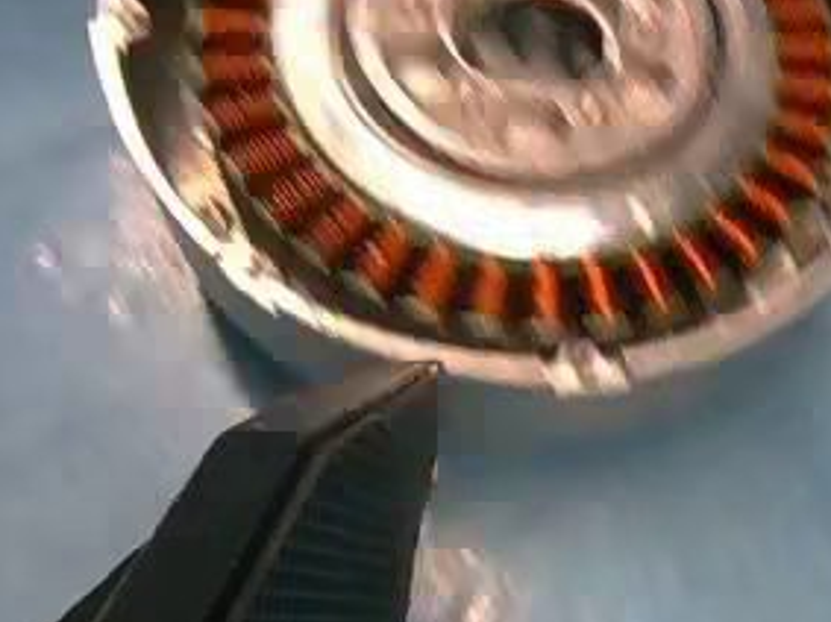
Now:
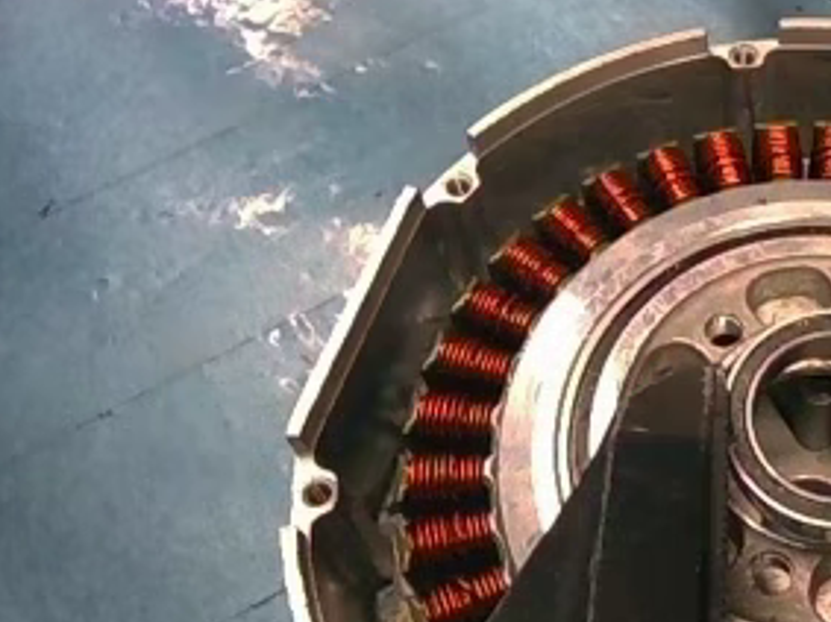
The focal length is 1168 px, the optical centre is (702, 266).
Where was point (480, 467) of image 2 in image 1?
[260, 25]
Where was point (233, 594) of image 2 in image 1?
[30, 143]
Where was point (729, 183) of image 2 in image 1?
out of view
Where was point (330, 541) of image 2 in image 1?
[133, 50]
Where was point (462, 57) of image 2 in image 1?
out of view
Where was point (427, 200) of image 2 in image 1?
out of view
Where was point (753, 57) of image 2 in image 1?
out of view
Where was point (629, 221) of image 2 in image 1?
out of view
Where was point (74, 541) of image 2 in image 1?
out of view
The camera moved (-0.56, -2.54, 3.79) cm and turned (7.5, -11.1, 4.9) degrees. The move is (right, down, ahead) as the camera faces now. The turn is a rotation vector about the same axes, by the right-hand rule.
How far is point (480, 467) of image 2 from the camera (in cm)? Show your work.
Same point in image 1: (260, 25)
Lens distortion: small
With the camera's turn undone = (260, 25) rotated by (-7.5, 11.1, -4.9) degrees = (498, 216)
Disparity in y = 216 - 467 = -251 px
Pixels from centre = 216 - 266 = -50 px
Depth = (focal length * move down - pixels from centre * move ahead) / disparity = (1168 * (-2.54) - (-50) * 3.79) / (-251) = (-2966.72 - (-189.5)) / (-251) = -2777.22 / (-251) = 11.1 cm
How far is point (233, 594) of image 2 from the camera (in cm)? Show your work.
Same point in image 1: (30, 143)
Lens distortion: small
With the camera's turn undone = (30, 143) rotated by (-7.5, 11.1, -4.9) degrees = (304, 344)
Disparity in y = 344 - 594 = -250 px
Pixels from centre = 344 - 266 = 78 px
Depth = (focal length * move down - pixels from centre * move ahead) / disparity = (1168 * (-2.54) - 78 * 3.79) / (-250) = (-2966.72 - 295.62) / (-250) = -3262.34 / (-250) = 13.0 cm
